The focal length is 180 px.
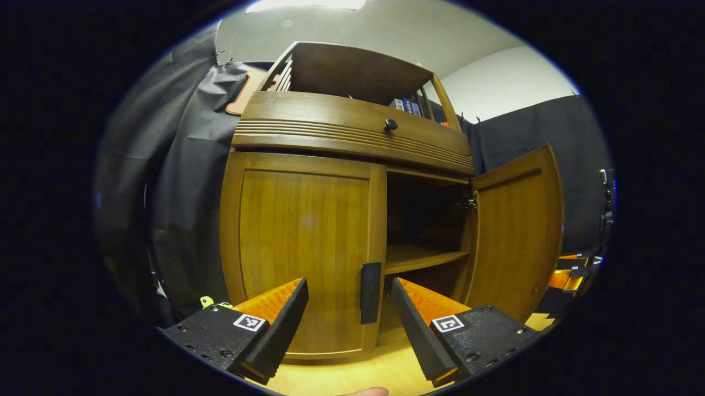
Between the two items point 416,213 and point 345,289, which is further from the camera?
point 416,213

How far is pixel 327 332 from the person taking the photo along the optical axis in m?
0.24

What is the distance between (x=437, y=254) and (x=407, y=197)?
0.32m

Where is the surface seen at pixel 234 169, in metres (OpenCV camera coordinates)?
(-0.178, -0.053, 0.220)

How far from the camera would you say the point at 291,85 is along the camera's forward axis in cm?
57.1

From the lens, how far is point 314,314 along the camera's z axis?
0.24m

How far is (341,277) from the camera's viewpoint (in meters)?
0.26

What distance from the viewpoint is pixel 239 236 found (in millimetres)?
215

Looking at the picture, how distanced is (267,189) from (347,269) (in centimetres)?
18.7

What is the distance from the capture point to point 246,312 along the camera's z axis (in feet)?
0.24

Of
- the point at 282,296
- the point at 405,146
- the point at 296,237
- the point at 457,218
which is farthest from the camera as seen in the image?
the point at 457,218

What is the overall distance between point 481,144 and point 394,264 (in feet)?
3.88

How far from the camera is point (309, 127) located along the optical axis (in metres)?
0.27

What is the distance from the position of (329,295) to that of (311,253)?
0.294 ft

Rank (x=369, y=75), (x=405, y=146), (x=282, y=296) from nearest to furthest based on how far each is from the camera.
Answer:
(x=282, y=296)
(x=405, y=146)
(x=369, y=75)

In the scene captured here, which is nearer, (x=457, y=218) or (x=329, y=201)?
(x=329, y=201)

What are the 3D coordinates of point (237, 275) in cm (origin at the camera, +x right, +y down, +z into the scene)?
(-17.4, 12.9, 20.2)

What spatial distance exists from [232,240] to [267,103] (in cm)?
27.0

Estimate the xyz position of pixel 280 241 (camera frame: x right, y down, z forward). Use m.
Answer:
(-0.105, 0.068, 0.236)

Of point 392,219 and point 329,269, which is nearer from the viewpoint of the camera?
point 329,269

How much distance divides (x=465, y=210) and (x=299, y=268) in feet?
1.35

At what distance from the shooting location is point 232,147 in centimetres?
22.7

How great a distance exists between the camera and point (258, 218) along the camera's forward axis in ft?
0.75
